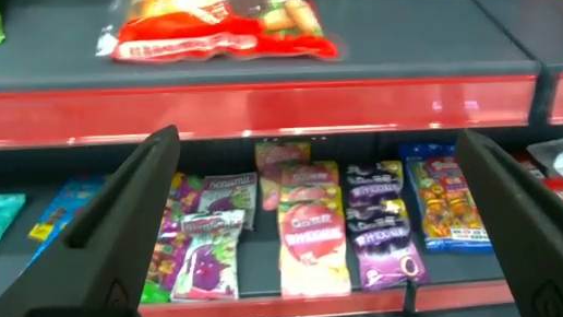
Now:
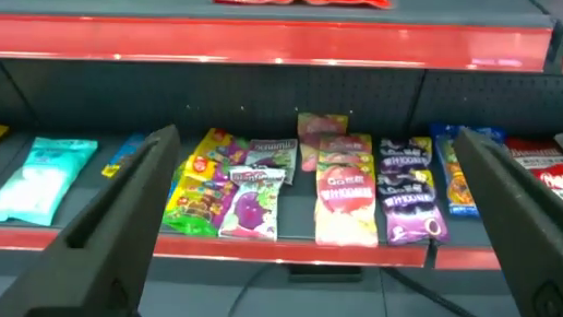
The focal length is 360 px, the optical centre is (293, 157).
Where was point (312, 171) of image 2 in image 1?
[274, 210]
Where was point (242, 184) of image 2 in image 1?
[195, 236]
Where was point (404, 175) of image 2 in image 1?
[375, 206]
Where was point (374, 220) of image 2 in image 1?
[346, 264]
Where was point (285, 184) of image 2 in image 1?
[244, 230]
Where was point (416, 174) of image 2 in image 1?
[387, 204]
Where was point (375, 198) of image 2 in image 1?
[345, 237]
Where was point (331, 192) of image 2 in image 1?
[296, 237]
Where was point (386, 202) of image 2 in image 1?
[358, 241]
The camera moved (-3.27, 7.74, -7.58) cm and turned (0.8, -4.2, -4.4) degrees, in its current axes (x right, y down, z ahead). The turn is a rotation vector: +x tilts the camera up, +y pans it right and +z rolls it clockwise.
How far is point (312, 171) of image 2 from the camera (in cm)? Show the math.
Same point in image 1: (274, 210)
Lens distortion: small
With the camera's turn undone = (274, 210) rotated by (-0.8, 4.2, 4.4) degrees = (296, 214)
Shift in y = 214 - 171 = 43 px
Pixels from centre = 214 - 157 = 57 px
Depth = (focal length · move down - pixels from centre · move ahead) / shift = (360 · 7.74 - 57 · (-7.58)) / 43 = (2786.4 - (-432.06)) / 43 = 3218.46 / 43 = 74.8 cm
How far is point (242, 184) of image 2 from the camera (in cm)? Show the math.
Same point in image 1: (195, 236)
Lens distortion: small
With the camera's turn undone = (195, 236) rotated by (-0.8, 4.2, 4.4) degrees = (217, 233)
Shift in y = 233 - 184 = 49 px
Pixels from centre = 233 - 157 = 76 px
Depth = (focal length · move down - pixels from centre · move ahead) / shift = (360 · 7.74 - 76 · (-7.58)) / 49 = (2786.4 - (-576.08)) / 49 = 3362.48 / 49 = 68.6 cm
